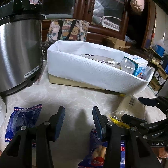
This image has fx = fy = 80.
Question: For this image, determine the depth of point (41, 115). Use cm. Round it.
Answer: 14 cm

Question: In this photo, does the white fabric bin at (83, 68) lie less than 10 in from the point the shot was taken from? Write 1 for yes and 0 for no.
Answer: 1

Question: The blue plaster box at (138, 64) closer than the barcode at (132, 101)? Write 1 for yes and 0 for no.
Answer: 0

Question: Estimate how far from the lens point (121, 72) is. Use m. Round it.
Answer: 0.16 m

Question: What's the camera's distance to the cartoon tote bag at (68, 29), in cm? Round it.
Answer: 39 cm

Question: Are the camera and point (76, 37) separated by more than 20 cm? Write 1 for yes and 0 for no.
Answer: 1

